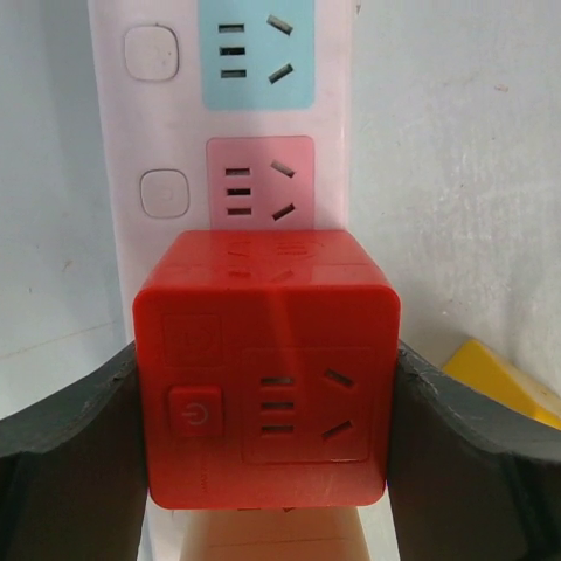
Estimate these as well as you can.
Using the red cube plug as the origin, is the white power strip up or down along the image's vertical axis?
Up.
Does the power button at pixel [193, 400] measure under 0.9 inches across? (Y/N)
Y.
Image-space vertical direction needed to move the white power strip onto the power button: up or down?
Down.
